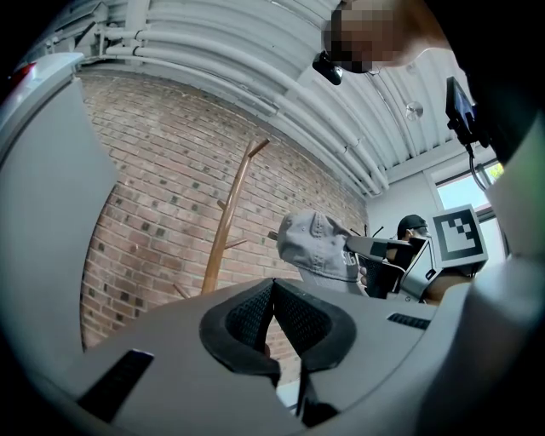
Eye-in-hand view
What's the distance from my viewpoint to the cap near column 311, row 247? 18.6 centimeters
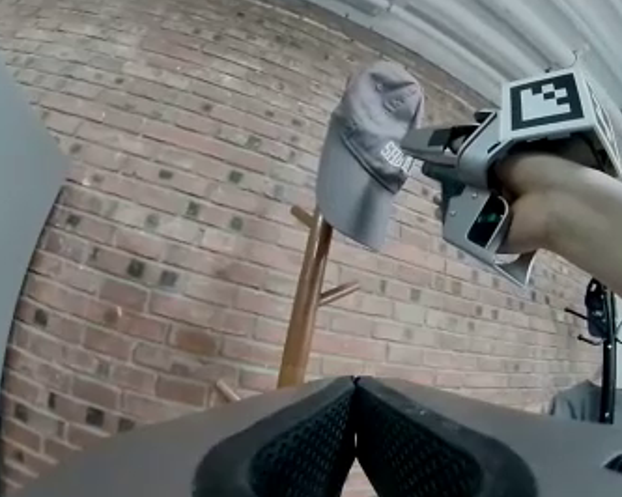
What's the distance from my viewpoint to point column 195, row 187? 69.4 centimeters
